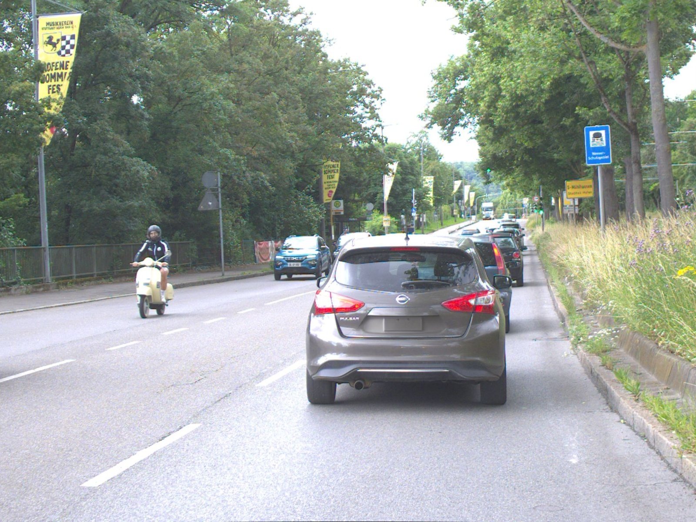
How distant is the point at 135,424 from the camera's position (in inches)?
470

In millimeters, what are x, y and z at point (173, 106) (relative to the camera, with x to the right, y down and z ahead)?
(-6211, -5455, 53073)

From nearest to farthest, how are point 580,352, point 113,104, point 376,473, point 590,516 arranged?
point 590,516 < point 376,473 < point 580,352 < point 113,104

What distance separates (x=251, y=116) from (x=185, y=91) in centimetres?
801

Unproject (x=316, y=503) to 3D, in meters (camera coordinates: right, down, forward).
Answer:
(-0.18, 1.39, 8.58)

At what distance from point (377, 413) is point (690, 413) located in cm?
286

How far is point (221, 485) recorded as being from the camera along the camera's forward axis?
905 cm

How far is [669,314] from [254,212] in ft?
191

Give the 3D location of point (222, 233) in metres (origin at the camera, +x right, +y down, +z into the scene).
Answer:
(-5.15, -1.13, 61.24)

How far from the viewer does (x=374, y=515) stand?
26.7 ft

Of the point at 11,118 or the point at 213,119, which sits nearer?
the point at 11,118

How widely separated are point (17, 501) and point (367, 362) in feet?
14.5

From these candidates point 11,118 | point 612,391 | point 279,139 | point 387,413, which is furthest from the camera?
point 279,139

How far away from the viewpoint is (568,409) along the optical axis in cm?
1300

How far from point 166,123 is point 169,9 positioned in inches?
372

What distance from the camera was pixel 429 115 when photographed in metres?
62.8

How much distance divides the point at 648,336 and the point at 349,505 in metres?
7.94

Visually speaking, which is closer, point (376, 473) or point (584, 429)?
point (376, 473)

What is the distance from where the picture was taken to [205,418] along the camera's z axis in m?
12.3

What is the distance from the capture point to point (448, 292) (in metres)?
12.6

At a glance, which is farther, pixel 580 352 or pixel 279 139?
pixel 279 139

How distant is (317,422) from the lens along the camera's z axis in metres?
12.1

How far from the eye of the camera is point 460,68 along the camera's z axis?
2475 inches
